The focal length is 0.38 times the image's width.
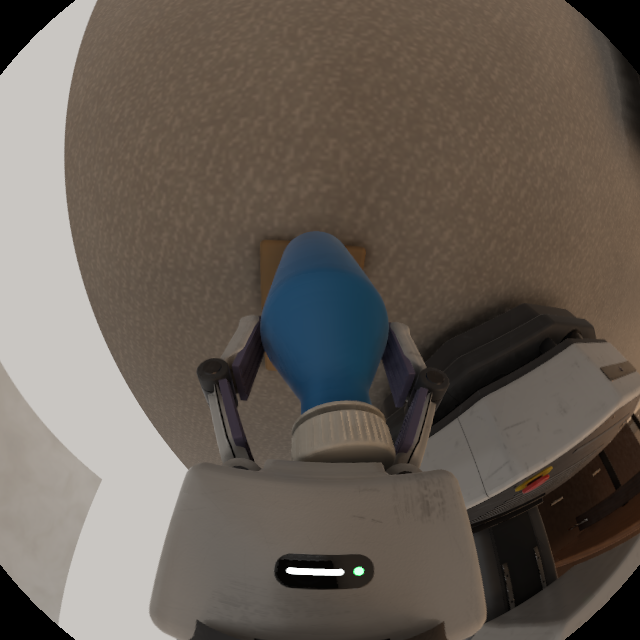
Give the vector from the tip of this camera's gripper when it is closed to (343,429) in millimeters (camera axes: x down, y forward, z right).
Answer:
(15, -76, 4)

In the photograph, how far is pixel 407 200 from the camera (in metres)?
0.254

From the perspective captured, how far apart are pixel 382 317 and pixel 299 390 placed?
54mm

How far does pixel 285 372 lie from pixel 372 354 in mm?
37

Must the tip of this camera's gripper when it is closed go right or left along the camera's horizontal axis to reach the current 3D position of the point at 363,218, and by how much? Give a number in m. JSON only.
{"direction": "right", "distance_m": 0.050}

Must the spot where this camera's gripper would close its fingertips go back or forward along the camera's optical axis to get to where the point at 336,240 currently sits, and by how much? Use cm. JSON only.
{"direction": "forward", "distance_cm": 7.6}

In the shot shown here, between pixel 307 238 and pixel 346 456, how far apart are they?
17.7cm

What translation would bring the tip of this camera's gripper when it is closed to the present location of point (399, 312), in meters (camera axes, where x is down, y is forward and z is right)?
(-0.025, 0.199, 0.111)

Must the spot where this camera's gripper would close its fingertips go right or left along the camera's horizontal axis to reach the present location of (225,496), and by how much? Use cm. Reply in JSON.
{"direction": "left", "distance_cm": 2.3}

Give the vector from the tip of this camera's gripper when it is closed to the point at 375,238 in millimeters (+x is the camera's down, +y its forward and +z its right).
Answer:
(-114, 146, 66)

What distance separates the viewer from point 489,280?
30.1cm

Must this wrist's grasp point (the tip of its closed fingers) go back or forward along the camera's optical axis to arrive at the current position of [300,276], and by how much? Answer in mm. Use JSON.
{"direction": "back", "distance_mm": 21}

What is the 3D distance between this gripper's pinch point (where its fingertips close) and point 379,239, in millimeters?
198

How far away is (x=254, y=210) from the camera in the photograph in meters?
0.265

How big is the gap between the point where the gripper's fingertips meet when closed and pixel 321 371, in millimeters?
51

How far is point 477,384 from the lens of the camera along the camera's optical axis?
0.864 feet

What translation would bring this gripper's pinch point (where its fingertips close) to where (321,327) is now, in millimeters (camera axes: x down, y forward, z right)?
(-11, -40, -2)

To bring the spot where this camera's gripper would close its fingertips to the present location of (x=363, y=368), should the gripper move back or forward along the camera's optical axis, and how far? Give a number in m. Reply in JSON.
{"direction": "back", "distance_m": 0.045}

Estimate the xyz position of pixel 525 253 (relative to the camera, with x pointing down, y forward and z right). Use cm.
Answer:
(-10.4, 27.3, 32.1)

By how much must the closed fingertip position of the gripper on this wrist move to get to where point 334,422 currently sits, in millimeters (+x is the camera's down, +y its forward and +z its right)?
(14, -73, 2)
